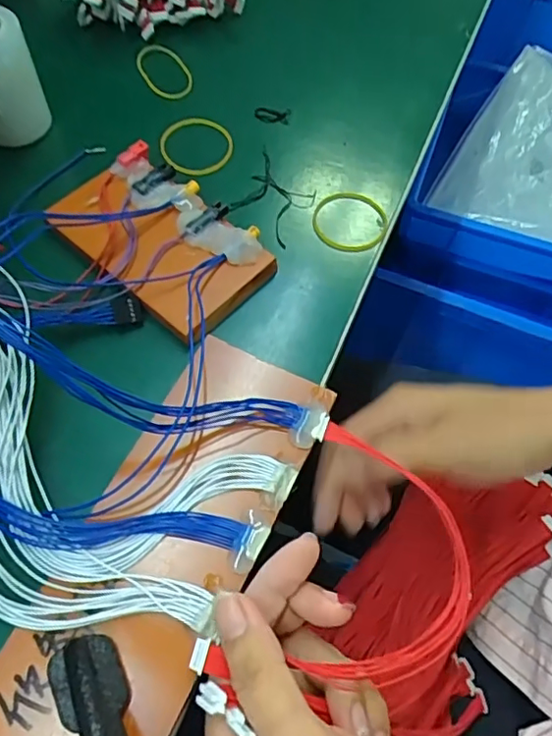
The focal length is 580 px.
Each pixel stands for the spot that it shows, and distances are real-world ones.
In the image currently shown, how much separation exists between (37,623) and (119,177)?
0.245 m

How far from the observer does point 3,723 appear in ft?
0.709

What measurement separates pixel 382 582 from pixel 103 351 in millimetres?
222

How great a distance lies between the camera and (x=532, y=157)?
716 mm

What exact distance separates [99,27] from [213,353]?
30.0 centimetres

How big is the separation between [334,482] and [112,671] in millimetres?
145

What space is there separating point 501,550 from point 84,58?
17.32 inches

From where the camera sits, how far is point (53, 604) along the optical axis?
0.236 m

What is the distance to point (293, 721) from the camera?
0.197 m

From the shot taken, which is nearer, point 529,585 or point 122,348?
point 122,348

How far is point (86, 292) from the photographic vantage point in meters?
0.304

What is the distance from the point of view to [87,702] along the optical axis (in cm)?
20.1

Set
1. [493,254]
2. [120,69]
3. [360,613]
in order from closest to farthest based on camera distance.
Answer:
[360,613], [120,69], [493,254]

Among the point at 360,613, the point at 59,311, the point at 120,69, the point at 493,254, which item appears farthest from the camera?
the point at 493,254

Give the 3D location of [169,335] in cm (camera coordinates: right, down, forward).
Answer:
(-5.8, -1.8, 31.4)

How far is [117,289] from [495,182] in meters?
0.568

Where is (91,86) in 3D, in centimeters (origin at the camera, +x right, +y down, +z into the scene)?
(-12.8, -19.5, 40.1)

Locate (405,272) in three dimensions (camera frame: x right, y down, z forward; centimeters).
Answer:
(16.6, -12.3, 74.4)

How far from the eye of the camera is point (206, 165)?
0.371m

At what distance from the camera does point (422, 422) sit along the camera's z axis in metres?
0.300

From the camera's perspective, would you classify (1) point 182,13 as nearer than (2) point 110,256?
No

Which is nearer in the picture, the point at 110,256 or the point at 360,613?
the point at 110,256

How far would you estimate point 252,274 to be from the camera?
1.053 feet
